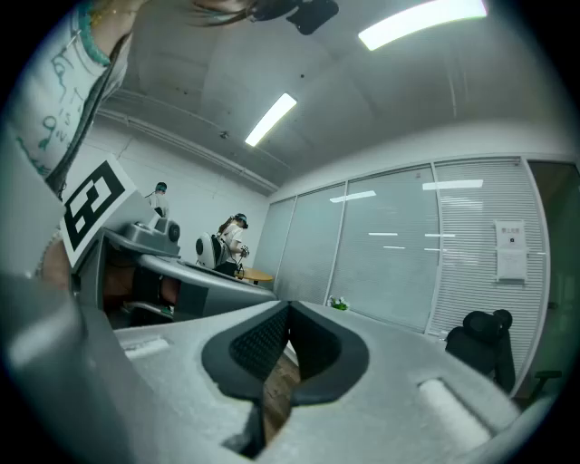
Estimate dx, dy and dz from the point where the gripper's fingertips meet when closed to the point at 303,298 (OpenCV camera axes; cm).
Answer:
(18.3, 90.0, 176.3)

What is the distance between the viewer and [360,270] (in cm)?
139.9

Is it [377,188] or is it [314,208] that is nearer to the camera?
[377,188]

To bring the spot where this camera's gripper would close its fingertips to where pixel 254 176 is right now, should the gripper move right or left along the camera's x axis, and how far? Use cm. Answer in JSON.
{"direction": "left", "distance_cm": 85.5}

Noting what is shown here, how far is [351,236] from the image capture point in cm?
162.3

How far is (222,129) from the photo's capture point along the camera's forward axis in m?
2.130

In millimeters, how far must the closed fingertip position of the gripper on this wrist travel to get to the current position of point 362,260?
1564

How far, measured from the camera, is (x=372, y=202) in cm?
152.0

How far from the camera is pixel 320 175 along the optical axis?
242.3 cm

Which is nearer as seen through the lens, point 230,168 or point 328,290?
point 328,290

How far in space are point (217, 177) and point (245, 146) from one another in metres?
1.085

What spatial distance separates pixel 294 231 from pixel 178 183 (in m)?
2.945

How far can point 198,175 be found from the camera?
9.344 ft

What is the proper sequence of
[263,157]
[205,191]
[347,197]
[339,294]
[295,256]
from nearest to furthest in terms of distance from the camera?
[339,294]
[347,197]
[295,256]
[205,191]
[263,157]

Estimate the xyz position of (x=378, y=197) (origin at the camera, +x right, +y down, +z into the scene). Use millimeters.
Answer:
(1058, -436, 1467)

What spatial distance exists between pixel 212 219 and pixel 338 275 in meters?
2.954

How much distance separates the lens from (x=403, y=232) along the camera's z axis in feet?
3.772

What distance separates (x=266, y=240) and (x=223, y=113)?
3.189 metres

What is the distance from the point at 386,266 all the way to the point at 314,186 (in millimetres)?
1819

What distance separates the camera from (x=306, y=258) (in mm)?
2075

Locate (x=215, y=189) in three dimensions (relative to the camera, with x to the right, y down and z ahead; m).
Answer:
(-1.887, -1.076, 3.074)

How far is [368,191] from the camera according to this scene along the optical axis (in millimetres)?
1593

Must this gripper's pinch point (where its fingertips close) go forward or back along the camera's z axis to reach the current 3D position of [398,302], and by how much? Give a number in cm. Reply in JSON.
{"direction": "forward", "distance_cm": 88.9}

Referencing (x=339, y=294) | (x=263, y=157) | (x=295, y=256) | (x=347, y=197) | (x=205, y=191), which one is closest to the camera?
(x=339, y=294)

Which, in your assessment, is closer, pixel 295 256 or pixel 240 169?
pixel 295 256

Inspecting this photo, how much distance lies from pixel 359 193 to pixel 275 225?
1.973m

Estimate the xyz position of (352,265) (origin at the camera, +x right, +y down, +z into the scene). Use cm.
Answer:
(71.2, 38.5, 149.5)
